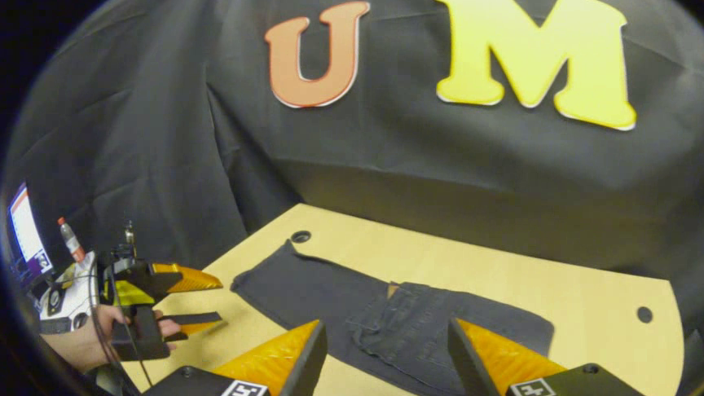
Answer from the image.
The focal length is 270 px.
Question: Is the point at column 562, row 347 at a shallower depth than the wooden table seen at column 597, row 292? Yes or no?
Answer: Yes.

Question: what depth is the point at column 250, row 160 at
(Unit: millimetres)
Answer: I'd say 794 millimetres.

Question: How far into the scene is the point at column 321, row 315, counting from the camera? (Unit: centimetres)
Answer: It's roughly 40.9 centimetres from the lens.

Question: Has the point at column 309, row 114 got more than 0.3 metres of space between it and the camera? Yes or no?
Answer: Yes.

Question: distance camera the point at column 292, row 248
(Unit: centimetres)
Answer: Its depth is about 60.6 centimetres.

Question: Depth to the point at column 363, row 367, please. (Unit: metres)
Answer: Roughly 0.300 metres.

